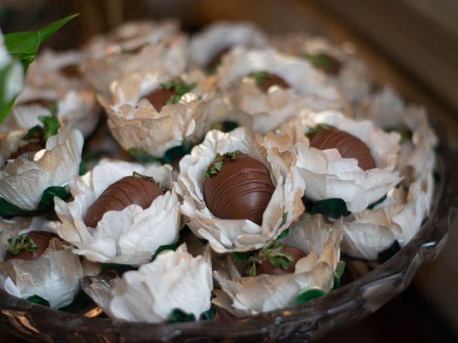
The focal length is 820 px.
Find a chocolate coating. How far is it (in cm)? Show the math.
Location: (122, 197)
Opposite edges: (83, 219), (154, 183)
Apparent size = sqrt((154 - 83)^2 + (219 - 183)^2) = 80 px
Actual size ≈ 4.5 cm
Distance = focal length * actual size / apparent size = 820 * 4.5 / 80 = 46.1 cm
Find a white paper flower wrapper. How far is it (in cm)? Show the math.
Location: (157, 289)
Opposite edges: (94, 300), (210, 277)
Apparent size = sqrt((210 - 94)^2 + (300 - 277)^2) = 118 px
Actual size ≈ 6.1 cm
Distance = focal length * actual size / apparent size = 820 * 6.1 / 118 = 42.4 cm
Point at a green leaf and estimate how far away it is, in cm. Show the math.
Location: (31, 41)
Opposite edges: (10, 53), (76, 13)
Apparent size = sqrt((76 - 10)^2 + (53 - 13)^2) = 77 px
Actual size ≈ 4.2 cm
Distance = focal length * actual size / apparent size = 820 * 4.2 / 77 = 44.7 cm
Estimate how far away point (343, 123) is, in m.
0.52
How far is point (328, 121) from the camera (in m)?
0.52
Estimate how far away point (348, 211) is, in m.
0.48
